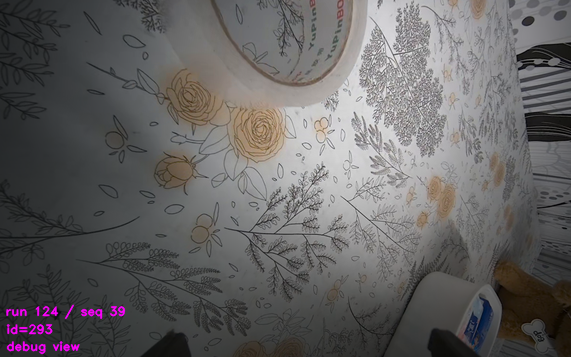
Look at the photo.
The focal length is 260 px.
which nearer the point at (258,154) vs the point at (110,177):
The point at (110,177).
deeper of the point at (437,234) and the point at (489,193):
The point at (489,193).
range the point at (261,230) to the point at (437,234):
0.263 metres.
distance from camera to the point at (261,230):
0.183 metres.
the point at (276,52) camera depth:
0.168 metres.
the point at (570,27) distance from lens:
0.318 metres.
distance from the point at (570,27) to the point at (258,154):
0.443 metres.
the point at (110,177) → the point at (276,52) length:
0.114 metres.
